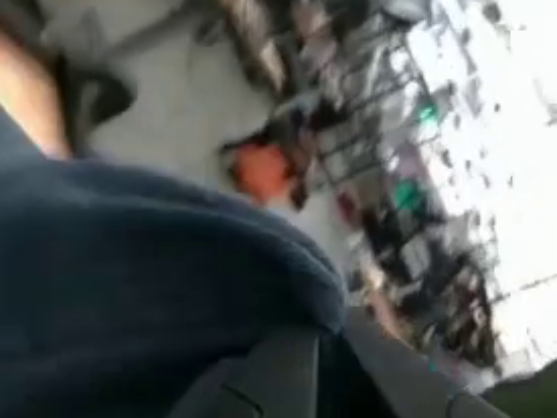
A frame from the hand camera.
Q1. What's the range from the camera to the surface at x=503, y=398? Reply in plain English.
A1. As far as I can tell, the surface at x=503, y=398 is 299 mm from the camera.

Q2. depth of the surface at x=276, y=327
Reply in plain English.
A2. From the viewpoint of this photo, the surface at x=276, y=327 is 98 mm away.

Q3. Camera distance of the surface at x=365, y=337? Reply in plain English.
A3. From the viewpoint of this photo, the surface at x=365, y=337 is 89 mm away.

Q4. Let me know the depth of the surface at x=27, y=7. Reply in plain English.
A4. The camera sees the surface at x=27, y=7 at a depth of 546 mm.

Q5. Where along the depth axis is the surface at x=308, y=412, counting from the camera? Reply in plain English.
A5. The distance from the camera to the surface at x=308, y=412 is 68 mm.

Q6. Please give distance of the surface at x=503, y=398 from the surface at x=71, y=143. Reply in plain English.
A6. The direct distance between the surface at x=503, y=398 and the surface at x=71, y=143 works out to 405 mm.

Q7. How far from the surface at x=308, y=412 is the surface at x=276, y=327? Reply in plain English.
A7. The Euclidean distance from the surface at x=276, y=327 to the surface at x=308, y=412 measures 31 mm.

Q8. In the actual world, the surface at x=27, y=7 is how far from the surface at x=507, y=390? Reply in plain English.
A8. Straight-line distance, the surface at x=27, y=7 to the surface at x=507, y=390: 474 mm.

